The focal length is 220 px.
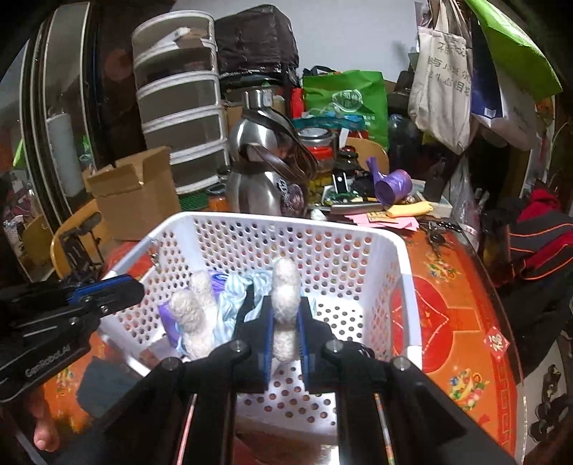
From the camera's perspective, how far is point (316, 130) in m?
0.492

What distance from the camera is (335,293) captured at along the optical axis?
0.960 feet

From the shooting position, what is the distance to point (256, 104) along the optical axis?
0.316 m

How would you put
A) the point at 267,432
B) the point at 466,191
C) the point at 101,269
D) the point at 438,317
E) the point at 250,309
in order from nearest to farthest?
the point at 250,309, the point at 267,432, the point at 438,317, the point at 101,269, the point at 466,191

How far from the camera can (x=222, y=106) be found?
0.519 metres

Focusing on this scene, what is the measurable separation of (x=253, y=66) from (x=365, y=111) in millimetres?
518

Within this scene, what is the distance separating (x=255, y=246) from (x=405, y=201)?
410 mm

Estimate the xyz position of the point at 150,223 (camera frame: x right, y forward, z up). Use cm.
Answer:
(-30.7, 43.7, 5.1)

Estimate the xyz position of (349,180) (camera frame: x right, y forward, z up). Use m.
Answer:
(0.159, 0.503, 0.160)

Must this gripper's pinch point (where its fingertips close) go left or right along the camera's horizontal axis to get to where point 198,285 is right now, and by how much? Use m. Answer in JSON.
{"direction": "left", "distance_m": 0.063}

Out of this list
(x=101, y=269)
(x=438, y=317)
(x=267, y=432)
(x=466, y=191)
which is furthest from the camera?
(x=466, y=191)

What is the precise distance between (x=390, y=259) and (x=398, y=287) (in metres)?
0.046

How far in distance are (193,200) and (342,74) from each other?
792mm

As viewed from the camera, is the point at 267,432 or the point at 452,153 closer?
the point at 267,432

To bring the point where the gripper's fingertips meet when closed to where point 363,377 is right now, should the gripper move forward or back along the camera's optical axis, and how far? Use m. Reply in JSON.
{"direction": "back", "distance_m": 0.068}

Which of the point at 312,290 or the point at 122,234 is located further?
the point at 122,234

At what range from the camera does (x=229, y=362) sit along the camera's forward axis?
2.69 inches

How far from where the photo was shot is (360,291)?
10.95 inches

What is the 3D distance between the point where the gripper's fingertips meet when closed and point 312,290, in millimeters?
179

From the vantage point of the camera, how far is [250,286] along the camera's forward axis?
147 millimetres

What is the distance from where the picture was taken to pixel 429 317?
26.2cm

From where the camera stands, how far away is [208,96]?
0.445 m

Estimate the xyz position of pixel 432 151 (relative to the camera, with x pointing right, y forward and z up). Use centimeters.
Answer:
(64.2, 72.5, 40.7)

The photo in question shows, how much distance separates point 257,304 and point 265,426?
0.151 m

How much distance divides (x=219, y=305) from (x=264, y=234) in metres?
0.147

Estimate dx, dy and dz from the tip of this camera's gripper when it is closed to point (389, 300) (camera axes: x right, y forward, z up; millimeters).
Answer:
(102, 62, -17)

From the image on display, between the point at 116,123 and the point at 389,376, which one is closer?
the point at 389,376
